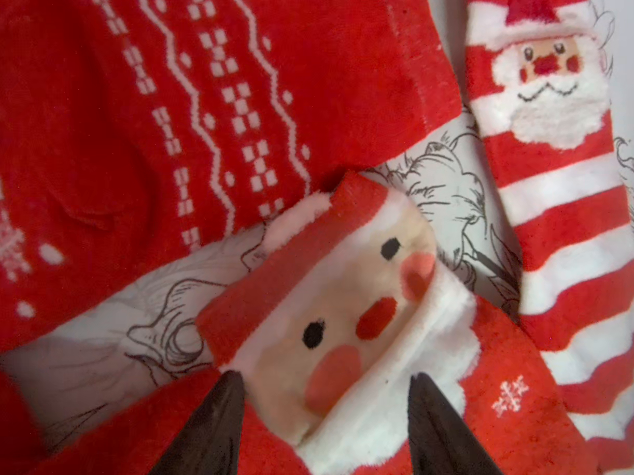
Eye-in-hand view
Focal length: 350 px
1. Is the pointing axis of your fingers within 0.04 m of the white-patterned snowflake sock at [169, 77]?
no
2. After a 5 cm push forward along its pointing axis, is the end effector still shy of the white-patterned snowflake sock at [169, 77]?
no
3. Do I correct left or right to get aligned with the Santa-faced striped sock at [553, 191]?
right
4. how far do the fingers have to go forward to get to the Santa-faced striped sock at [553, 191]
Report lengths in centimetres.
~6.2 cm
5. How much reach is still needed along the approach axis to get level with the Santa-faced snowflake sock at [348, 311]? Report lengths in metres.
~0.023 m
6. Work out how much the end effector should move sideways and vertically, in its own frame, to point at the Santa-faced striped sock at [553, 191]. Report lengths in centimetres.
9.0 cm right, then 2.7 cm up
